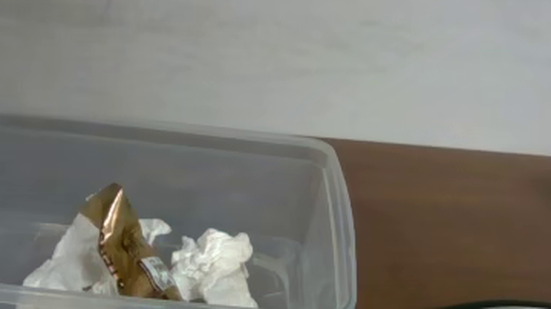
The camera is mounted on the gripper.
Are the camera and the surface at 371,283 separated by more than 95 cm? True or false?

False

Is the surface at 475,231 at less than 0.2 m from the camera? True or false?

False

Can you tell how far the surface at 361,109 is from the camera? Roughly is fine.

About 62 cm

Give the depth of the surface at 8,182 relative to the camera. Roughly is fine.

About 38 cm

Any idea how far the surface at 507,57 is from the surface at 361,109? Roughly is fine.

About 18 cm

